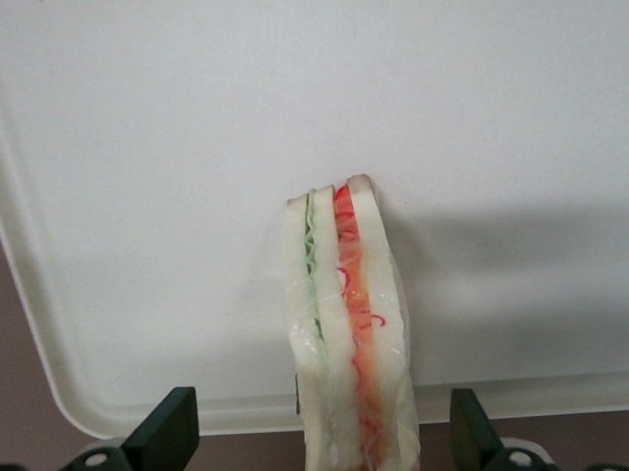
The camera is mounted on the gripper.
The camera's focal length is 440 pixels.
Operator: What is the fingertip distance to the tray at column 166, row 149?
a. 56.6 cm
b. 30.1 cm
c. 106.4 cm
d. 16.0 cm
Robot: d
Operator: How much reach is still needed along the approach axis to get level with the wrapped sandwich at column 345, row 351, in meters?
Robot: 0.008 m
